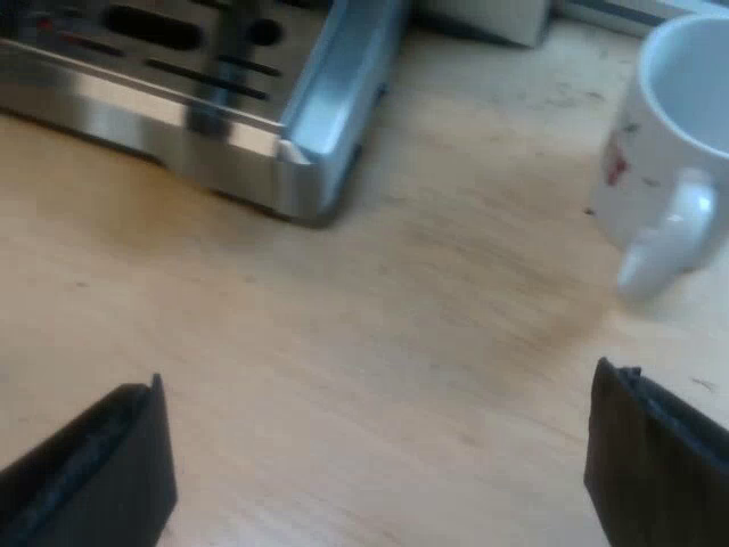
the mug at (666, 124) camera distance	27.5 cm
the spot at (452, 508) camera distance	31.1 cm
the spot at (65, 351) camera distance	33.4 cm
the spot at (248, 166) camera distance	33.1 cm
